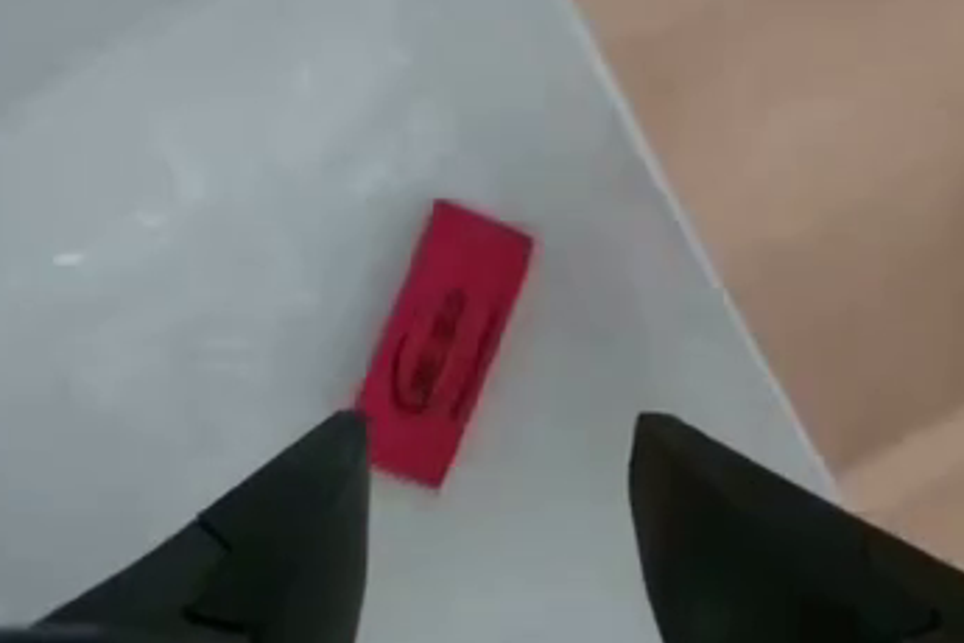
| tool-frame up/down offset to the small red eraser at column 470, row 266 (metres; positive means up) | 0.006 |
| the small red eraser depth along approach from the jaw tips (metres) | 0.060 |
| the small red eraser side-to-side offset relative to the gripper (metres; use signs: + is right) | -0.001 |
